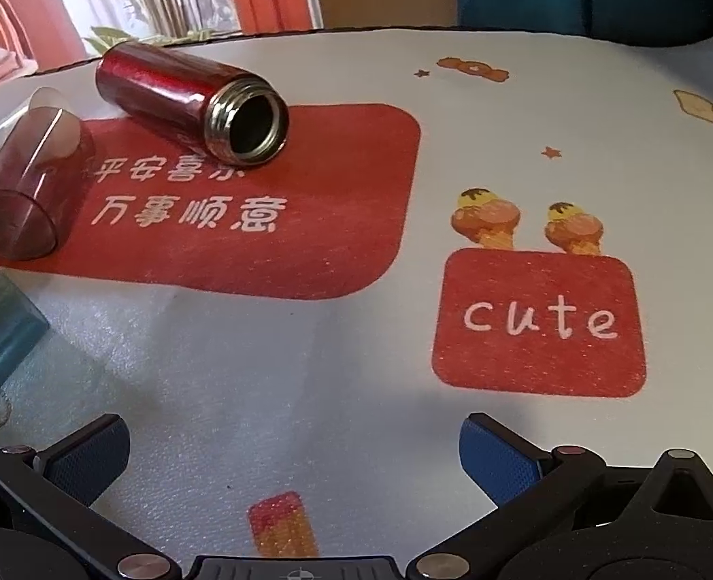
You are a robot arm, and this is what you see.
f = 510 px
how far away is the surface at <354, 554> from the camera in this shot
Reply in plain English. 161 mm.
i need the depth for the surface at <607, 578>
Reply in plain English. It's roughly 51 mm from the lens.
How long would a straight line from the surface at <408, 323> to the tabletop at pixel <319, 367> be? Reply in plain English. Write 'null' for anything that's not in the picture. Straight line: 43 mm.
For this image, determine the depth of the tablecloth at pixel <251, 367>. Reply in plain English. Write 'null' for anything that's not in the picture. I'd say 216 mm.
